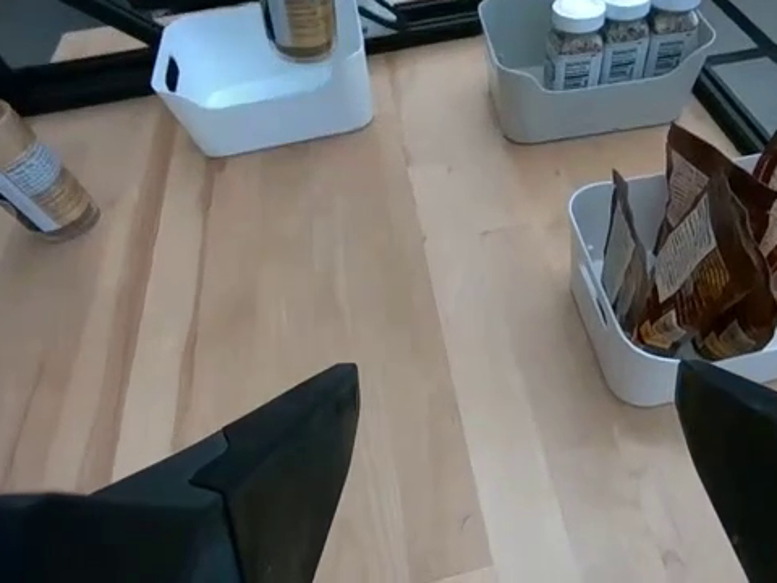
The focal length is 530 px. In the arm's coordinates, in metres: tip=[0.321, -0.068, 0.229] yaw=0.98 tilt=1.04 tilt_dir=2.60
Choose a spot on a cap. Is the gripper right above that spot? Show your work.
Cap: at (568, 23)
Going straight down, the gripper lands: below the image
Offset right in the image ≈ 0.067 m
Offset up in the image ≈ 0.395 m
Image right, in the arm's axes = (cos(yaw), sin(yaw)) = (cos(0.98), sin(0.98)) = (0.557, 0.830)
Image up, in the arm's axes = (-sin(yaw), cos(yaw)) = (-0.830, 0.557)
Move = offset right × image right + offset up × image up = 0.067 × (0.557, 0.830) + 0.395 × (-0.830, 0.557) = (-0.291, 0.276) m
New position = tip + move = (0.321, -0.068) + (-0.291, 0.276) = (0.030, 0.208) m
Length of the move = √((-0.291)² + 0.276²) = 0.401 m
Lined up (within 0.02 m)? 0.401 ≥ 0.02, so no
